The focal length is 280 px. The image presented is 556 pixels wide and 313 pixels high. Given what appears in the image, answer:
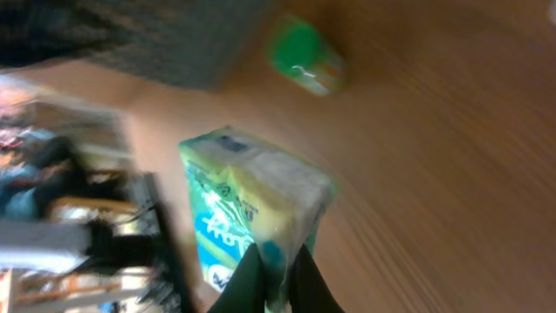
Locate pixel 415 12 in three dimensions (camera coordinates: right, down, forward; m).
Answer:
(0.173, -0.182, 0.356)

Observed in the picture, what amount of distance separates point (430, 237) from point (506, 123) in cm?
13.4

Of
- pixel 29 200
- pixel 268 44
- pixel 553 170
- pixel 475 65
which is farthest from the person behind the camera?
pixel 268 44

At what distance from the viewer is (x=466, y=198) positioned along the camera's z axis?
281 mm

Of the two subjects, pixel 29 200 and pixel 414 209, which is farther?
pixel 29 200

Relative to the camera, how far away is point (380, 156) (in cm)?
34.5

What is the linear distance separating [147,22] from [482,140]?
47.6 centimetres

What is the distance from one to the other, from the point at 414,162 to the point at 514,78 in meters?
0.122

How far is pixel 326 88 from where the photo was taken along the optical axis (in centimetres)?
40.2

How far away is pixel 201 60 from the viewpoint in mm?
540

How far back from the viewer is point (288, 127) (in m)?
0.445

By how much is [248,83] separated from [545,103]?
41.5cm

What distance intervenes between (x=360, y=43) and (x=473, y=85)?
6.17 inches

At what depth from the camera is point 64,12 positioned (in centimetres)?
20.9

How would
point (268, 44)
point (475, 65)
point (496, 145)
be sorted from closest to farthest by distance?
point (496, 145)
point (475, 65)
point (268, 44)

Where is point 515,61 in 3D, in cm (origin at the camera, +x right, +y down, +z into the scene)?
(23.5, -9.4, 28.0)

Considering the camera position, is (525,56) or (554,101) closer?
(554,101)

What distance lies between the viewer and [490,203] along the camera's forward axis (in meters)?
0.268

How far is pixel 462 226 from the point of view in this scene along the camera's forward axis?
278 millimetres

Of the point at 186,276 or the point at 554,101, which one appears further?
the point at 186,276

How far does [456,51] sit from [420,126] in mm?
93

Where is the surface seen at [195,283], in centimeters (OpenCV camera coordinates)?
(-14.9, 22.9, 50.6)

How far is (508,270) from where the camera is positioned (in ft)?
0.822
